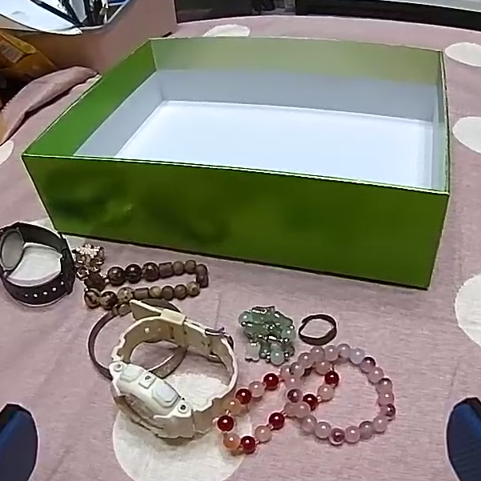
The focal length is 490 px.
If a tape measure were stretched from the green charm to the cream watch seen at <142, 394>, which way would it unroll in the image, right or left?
Left
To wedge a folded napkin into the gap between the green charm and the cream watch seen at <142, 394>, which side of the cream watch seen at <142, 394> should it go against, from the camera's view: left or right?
Right
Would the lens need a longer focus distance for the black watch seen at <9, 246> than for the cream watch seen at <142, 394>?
Yes
